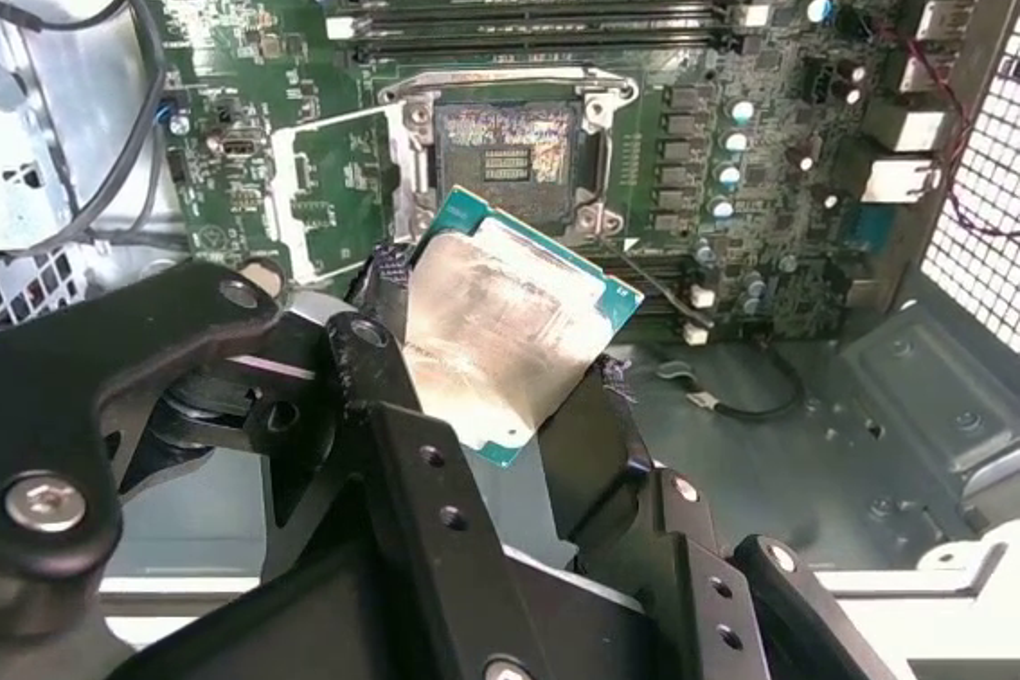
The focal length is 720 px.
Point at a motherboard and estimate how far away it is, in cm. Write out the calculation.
Location: (718, 125)
Endpoints: (170, 149), (936, 149)
Size in pixels = 936 - 170 = 766 px
Physical size: about 30.0 cm
Depth = focal length * physical size / size in pixels = 720 * 30.0 / 766 = 28.2 cm
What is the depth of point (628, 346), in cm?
34.9
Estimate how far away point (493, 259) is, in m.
0.14
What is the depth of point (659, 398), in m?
0.32
